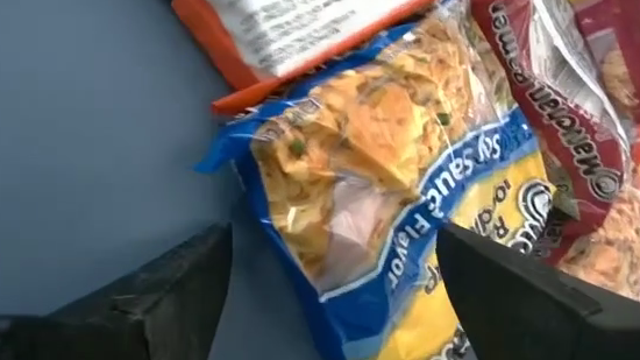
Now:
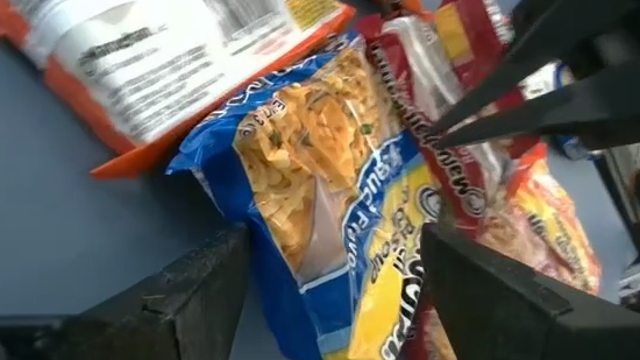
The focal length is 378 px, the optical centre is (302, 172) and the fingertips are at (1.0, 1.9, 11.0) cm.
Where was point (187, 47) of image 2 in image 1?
out of view
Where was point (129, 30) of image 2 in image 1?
out of view
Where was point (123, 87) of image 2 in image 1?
[258, 13]
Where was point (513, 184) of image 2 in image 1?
[637, 155]
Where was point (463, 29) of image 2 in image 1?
out of view
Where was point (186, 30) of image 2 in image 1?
out of view
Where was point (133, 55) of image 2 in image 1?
out of view
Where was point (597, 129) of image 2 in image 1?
out of view
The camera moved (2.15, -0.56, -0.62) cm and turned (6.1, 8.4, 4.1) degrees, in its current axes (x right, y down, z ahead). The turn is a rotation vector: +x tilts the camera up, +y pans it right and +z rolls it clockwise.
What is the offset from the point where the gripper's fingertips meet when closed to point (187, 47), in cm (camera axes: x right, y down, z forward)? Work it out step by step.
In image 1: out of view, so can't triangulate
Depth: about 11.9 cm
Right of the camera = (x - centre x) * depth / focal length = (187 - 302) * 11.9 / 378 = -3.6 cm
Down from the camera = (y - centre y) * depth / focal length = (47 - 172) * 11.9 / 378 = -3.9 cm
From the fingertips = (right, down, depth) - fingertips = (-3.6, -3.9, 11.9) - (1.0, 1.9, 11.0) = (-4.6, -5.8, 0.9) cm
Would closing now pinch that exact spot? no
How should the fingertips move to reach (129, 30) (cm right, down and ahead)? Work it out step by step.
In image 1: out of view, so can't triangulate
Depth: about 10.7 cm
Right of the camera = (x - centre x) * depth / focal length = (129 - 302) * 10.7 / 378 = -4.9 cm
Down from the camera = (y - centre y) * depth / focal length = (30 - 172) * 10.7 / 378 = -4.0 cm
From the fingertips = (right, down, depth) - fingertips = (-4.9, -4.0, 10.7) - (1.0, 1.9, 11.0) = (-5.9, -5.9, -0.3) cm
Would closing now pinch that exact spot? no
